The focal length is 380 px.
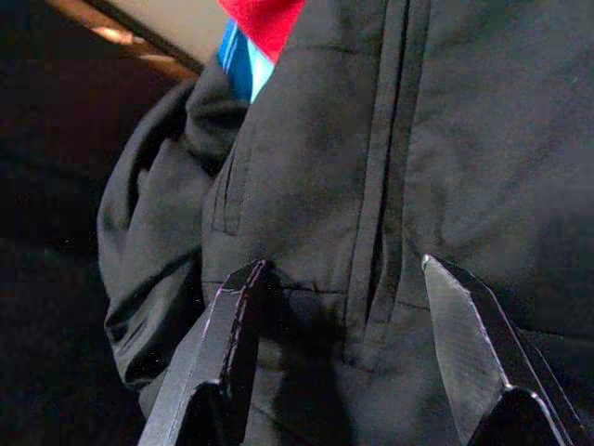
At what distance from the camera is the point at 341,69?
11.1 centimetres

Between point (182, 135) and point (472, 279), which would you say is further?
point (182, 135)

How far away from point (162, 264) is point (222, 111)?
61 mm

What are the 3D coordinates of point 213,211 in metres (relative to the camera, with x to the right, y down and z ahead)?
(-0.028, -0.004, 0.124)

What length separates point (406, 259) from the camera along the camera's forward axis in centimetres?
10.7

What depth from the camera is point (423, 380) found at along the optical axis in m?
0.098

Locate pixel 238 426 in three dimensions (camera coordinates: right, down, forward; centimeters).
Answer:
(-1.2, 4.0, 7.6)

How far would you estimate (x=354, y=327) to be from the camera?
108 mm

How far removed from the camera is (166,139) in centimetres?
14.7

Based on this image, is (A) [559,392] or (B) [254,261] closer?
(A) [559,392]

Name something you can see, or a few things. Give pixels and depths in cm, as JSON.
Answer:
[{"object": "black garment", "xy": [418, 139], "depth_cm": 10.8}]

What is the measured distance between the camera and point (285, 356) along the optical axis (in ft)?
0.369

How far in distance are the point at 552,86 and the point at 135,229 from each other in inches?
5.19

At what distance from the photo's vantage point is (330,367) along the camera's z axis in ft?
0.359

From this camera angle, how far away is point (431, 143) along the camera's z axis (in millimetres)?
106

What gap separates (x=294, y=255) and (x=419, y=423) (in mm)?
55

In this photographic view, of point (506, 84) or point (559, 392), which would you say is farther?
point (506, 84)

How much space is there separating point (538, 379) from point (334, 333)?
0.054 meters
